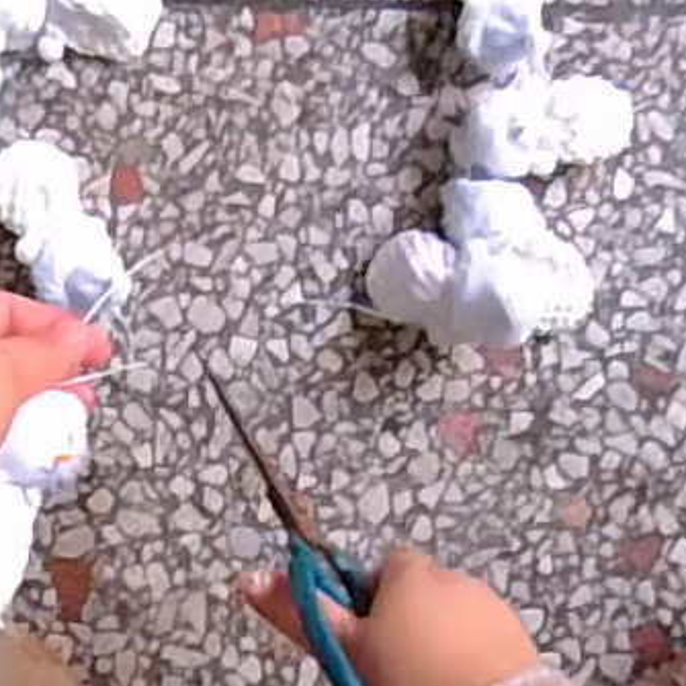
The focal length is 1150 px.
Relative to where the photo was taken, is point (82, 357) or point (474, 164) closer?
point (82, 357)

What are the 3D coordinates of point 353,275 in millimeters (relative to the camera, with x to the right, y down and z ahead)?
(5, -34, 579)

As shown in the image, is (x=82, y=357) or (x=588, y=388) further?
(x=588, y=388)

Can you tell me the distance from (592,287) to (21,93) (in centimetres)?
30.0

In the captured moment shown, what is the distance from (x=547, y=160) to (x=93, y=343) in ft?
0.887

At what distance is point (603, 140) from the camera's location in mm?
579

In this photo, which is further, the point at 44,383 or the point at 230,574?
the point at 230,574

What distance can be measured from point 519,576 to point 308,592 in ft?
0.664

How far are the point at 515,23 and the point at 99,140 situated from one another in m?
0.210

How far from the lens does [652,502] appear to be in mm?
594

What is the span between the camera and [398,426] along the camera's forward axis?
57.8 centimetres

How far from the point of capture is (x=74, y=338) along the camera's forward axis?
39.5 cm

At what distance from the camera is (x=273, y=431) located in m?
0.571

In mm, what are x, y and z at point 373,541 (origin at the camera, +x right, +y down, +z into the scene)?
(15, 99, 574)

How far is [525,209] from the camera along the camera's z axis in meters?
0.565

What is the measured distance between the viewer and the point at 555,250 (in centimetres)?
57.6

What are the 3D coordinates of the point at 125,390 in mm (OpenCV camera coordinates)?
(-107, 23, 562)

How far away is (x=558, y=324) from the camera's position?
0.582 metres

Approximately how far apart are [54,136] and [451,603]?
1.009 feet

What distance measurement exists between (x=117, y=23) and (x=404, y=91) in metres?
0.145

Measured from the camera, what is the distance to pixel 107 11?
547mm
